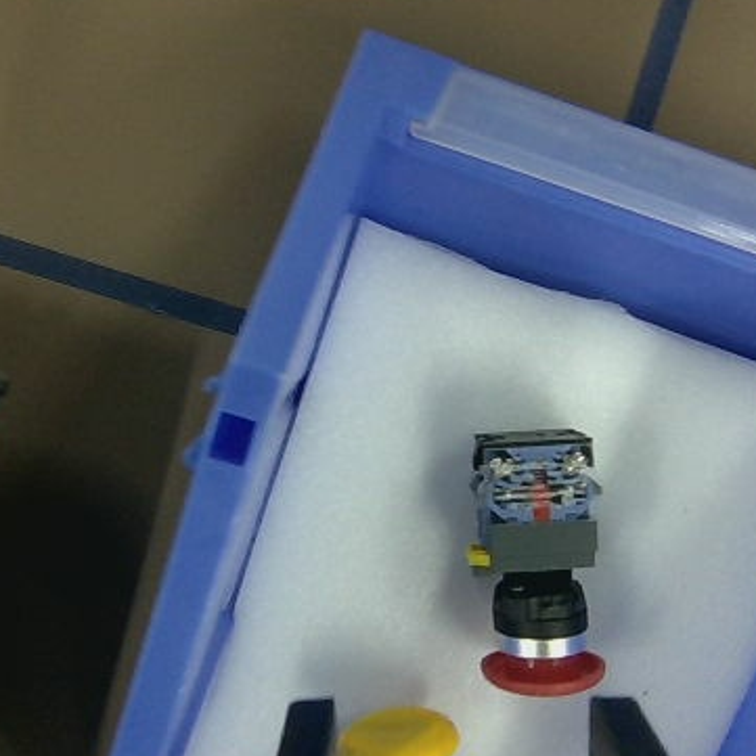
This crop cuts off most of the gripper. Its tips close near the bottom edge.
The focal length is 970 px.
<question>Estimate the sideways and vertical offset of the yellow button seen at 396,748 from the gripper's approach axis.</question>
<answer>10 millimeters left and 64 millimeters down</answer>
